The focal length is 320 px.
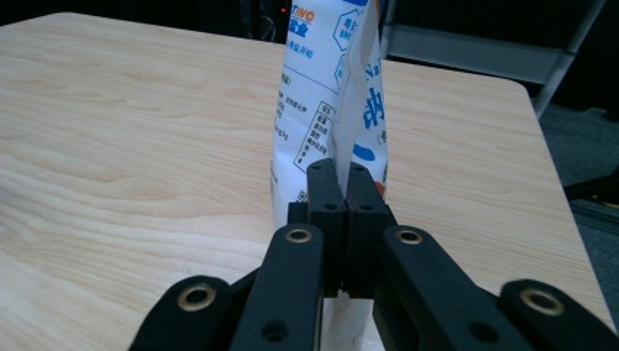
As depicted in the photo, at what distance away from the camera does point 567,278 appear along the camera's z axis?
0.613ft

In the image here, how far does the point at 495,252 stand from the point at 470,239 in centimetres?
1.6

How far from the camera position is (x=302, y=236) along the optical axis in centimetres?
7.5

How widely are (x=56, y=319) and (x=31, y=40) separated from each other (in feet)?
1.679

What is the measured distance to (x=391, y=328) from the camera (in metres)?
0.069

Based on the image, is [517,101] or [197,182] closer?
[197,182]

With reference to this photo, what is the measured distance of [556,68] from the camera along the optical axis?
1253 millimetres

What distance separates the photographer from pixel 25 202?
0.224m

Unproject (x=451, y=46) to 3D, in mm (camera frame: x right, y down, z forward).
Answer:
(625, -565, 1382)

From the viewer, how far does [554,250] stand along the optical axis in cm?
20.2

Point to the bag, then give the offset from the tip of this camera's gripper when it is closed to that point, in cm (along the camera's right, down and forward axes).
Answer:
(321,81), offset (-0.4, -4.0, 0.1)

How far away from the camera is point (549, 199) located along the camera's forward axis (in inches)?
9.33

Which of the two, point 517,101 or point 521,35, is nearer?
point 517,101

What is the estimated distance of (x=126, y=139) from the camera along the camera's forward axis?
0.937ft

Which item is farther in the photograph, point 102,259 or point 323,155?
point 102,259

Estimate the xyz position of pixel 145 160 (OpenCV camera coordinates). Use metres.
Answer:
(-0.136, -0.013, 0.263)

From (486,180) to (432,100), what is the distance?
0.442ft

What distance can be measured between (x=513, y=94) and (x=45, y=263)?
0.461 metres
